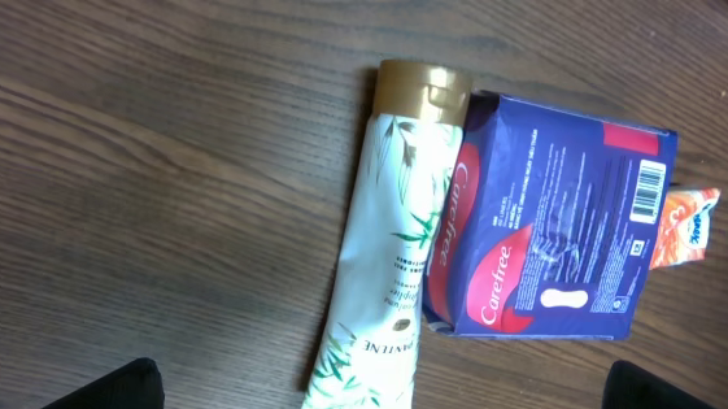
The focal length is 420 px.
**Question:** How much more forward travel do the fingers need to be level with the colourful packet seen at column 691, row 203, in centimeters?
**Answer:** 17.8 centimeters

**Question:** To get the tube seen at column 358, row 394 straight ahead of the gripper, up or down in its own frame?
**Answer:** down

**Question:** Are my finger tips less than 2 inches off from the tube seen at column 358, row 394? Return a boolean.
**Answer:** false

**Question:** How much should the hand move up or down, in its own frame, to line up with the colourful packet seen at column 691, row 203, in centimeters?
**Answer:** down by 2.7 centimeters

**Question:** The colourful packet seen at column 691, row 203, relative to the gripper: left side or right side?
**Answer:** right

